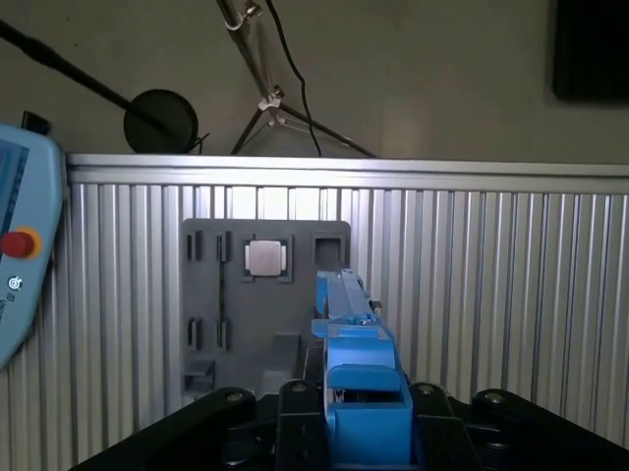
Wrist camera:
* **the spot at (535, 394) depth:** 49.4 centimeters.
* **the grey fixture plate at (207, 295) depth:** 47.4 centimeters.
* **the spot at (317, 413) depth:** 9.8 centimeters.
